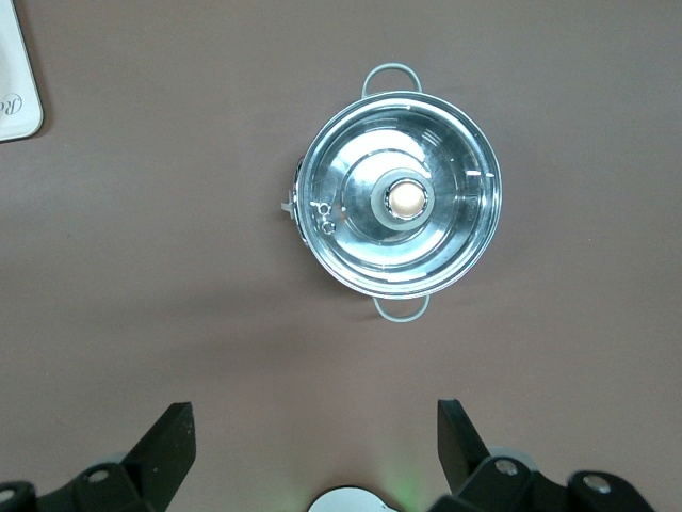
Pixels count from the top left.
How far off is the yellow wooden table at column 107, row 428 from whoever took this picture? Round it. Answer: The camera can't see the yellow wooden table from here.
